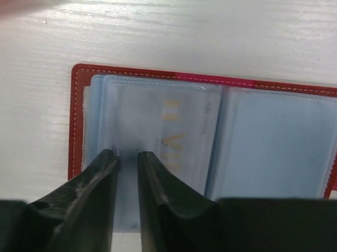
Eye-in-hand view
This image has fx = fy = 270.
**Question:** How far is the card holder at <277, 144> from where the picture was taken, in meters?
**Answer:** Roughly 0.168 m

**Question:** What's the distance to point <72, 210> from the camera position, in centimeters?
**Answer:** Roughly 6.6 cm

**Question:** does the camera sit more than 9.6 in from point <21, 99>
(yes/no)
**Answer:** No

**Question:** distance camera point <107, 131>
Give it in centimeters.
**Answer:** Roughly 15.5 cm

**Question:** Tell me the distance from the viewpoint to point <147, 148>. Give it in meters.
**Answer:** Roughly 0.159 m

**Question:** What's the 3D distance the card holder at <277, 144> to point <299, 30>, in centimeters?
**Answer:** Roughly 6.4 cm

